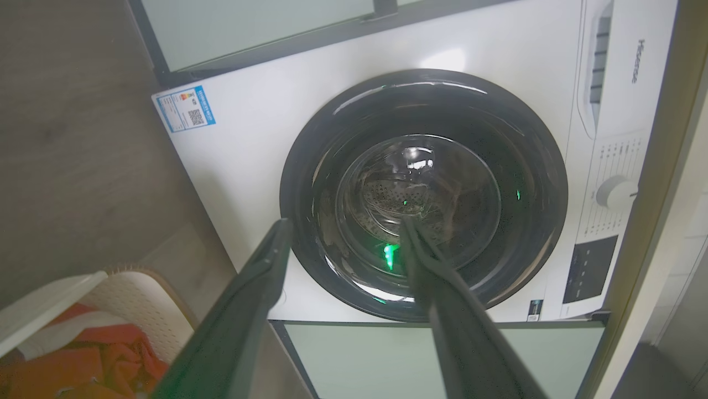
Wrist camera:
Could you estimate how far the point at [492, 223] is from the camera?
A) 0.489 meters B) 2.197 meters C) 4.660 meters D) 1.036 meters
A

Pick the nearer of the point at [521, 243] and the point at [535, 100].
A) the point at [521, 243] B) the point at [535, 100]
B

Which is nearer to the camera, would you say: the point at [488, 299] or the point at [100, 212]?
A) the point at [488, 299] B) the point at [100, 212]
B

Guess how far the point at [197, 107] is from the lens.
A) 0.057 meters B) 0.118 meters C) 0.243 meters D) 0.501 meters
D

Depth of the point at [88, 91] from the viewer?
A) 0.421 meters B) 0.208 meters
A

